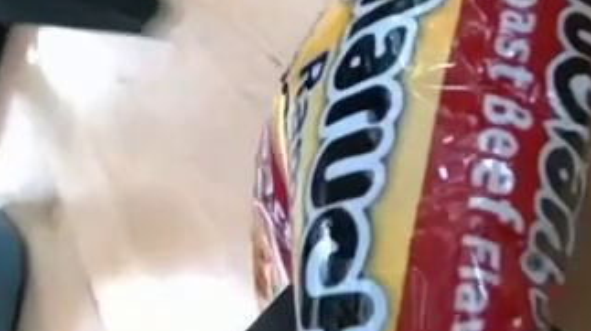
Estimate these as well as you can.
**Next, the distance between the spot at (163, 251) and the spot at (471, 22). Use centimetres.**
~22 centimetres.

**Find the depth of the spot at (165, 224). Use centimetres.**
~27 centimetres.

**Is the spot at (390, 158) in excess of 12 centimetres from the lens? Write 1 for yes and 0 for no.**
0

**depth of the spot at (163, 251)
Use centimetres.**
~26 centimetres.

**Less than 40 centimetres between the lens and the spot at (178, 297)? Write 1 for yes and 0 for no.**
1

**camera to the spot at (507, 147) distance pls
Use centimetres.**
~6 centimetres.

